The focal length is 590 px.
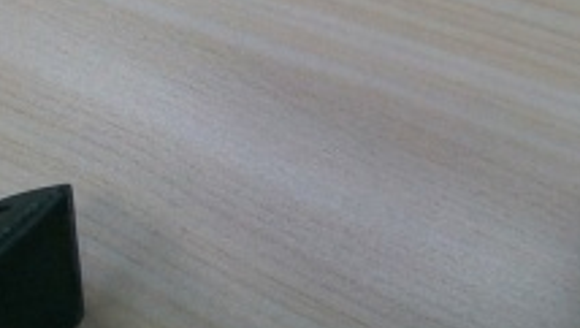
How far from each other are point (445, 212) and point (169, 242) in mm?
60

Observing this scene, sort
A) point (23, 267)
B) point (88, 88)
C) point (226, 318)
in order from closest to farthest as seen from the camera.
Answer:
1. point (23, 267)
2. point (226, 318)
3. point (88, 88)

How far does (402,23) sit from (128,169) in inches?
2.98

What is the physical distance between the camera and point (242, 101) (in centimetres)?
14.1

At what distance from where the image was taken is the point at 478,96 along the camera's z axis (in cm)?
13.8

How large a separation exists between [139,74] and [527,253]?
0.324 feet

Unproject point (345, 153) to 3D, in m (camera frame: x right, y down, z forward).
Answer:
(0.013, -0.002, 0.135)

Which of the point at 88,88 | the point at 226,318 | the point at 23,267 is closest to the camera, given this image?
the point at 23,267

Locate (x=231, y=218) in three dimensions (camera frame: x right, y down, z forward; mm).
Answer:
(-13, 12, 130)

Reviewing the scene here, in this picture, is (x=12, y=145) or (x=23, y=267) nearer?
(x=23, y=267)

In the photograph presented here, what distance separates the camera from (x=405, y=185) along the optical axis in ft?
0.428

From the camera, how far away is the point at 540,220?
12.5 cm

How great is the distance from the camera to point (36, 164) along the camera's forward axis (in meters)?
0.139

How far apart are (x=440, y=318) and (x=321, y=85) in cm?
6.0

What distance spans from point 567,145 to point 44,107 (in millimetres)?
123

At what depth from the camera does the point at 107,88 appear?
0.145 m

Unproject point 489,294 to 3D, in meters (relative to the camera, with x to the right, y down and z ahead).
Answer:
(0.041, 0.027, 0.120)

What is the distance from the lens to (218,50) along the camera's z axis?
14.8 centimetres

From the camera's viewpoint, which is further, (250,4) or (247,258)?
(250,4)

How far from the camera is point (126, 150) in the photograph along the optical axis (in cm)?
13.8

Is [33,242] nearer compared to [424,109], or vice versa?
[33,242]

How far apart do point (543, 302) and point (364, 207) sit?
41 mm

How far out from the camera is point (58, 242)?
87 mm
